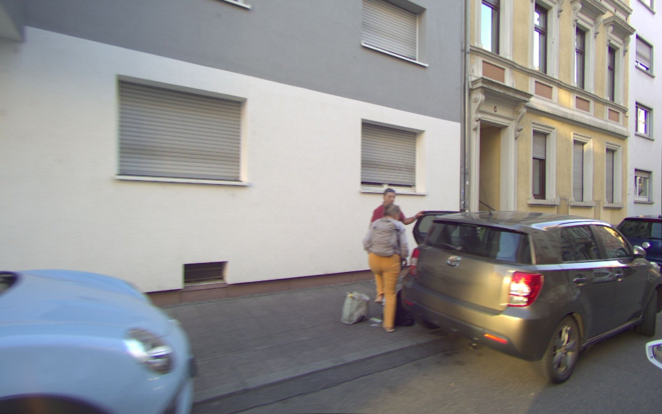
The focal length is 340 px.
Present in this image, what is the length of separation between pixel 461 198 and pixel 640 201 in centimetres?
1200

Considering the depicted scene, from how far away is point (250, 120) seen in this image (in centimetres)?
546

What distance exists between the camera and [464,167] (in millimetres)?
8312

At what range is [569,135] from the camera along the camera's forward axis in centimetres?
1125

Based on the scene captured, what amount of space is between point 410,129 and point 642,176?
14406mm

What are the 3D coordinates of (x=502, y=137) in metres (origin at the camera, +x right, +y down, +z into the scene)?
(4.70, -1.91, 9.41)

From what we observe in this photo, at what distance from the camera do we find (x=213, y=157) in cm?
542

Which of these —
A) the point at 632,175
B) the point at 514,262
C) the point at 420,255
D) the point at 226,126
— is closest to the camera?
the point at 514,262

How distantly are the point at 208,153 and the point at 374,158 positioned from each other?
3.33 metres

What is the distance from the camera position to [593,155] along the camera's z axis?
1229 cm

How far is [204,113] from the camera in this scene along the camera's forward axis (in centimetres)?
536

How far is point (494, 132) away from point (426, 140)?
342 cm

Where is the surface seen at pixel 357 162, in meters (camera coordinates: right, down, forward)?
(0.46, -0.87, 6.58)

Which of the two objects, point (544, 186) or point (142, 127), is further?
point (544, 186)

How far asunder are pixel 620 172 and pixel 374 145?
12.4 metres

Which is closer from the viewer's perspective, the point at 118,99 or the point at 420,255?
the point at 420,255

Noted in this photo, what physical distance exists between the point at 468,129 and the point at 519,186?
106 inches

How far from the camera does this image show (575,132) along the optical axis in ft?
37.6

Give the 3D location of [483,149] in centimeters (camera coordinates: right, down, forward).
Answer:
(445, -171, 1005)

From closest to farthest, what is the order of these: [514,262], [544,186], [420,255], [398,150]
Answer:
[514,262]
[420,255]
[398,150]
[544,186]

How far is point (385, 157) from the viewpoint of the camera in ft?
24.0

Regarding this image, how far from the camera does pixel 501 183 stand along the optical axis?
9456 millimetres
